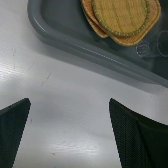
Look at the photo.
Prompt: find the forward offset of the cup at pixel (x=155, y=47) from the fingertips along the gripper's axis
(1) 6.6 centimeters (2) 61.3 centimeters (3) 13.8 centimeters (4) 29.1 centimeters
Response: 4

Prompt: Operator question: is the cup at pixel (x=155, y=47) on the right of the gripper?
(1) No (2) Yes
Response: 2

